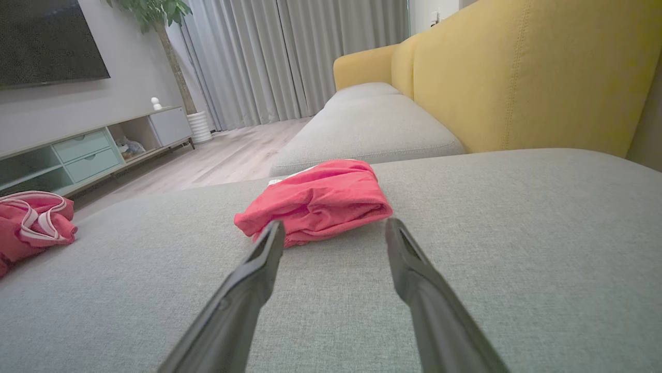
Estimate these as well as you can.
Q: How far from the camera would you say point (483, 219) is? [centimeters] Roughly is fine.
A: ~27cm
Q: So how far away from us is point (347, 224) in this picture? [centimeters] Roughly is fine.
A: ~25cm
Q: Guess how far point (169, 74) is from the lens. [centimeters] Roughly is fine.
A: ~313cm
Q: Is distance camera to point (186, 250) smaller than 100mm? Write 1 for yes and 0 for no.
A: 0
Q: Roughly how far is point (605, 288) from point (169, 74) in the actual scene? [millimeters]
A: ~4086mm
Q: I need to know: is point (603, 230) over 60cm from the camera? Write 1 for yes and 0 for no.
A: 0
